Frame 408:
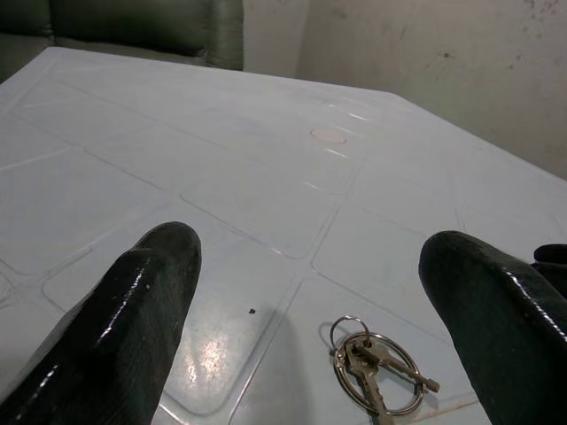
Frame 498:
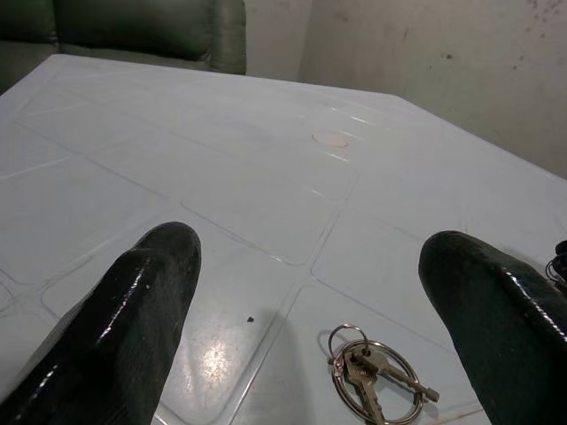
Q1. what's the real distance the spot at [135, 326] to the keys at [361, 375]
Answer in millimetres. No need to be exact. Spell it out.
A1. one hundred thirty-eight millimetres

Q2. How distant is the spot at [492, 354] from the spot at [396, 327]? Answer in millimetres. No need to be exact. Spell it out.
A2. one hundred thirty-seven millimetres

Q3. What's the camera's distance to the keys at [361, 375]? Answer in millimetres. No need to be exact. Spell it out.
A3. one hundred seventy-one millimetres

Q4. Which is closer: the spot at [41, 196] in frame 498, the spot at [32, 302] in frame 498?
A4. the spot at [32, 302] in frame 498

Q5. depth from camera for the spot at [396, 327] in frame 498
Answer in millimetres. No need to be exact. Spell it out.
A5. two hundred three millimetres

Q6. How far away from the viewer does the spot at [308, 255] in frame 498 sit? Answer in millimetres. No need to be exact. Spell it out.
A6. two hundred fifty millimetres

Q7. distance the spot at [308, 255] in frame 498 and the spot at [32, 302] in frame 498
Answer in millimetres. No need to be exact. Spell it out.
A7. one hundred fifty-nine millimetres

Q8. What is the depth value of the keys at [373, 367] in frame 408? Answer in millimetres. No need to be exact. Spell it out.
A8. one hundred seventy-three millimetres

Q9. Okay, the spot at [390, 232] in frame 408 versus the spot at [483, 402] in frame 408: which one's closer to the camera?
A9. the spot at [483, 402] in frame 408

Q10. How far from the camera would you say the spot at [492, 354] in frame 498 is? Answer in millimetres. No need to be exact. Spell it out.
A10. seventy-two millimetres

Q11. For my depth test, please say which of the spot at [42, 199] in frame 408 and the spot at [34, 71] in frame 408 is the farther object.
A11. the spot at [34, 71] in frame 408

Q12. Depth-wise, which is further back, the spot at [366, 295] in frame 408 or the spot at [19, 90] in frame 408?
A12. the spot at [19, 90] in frame 408

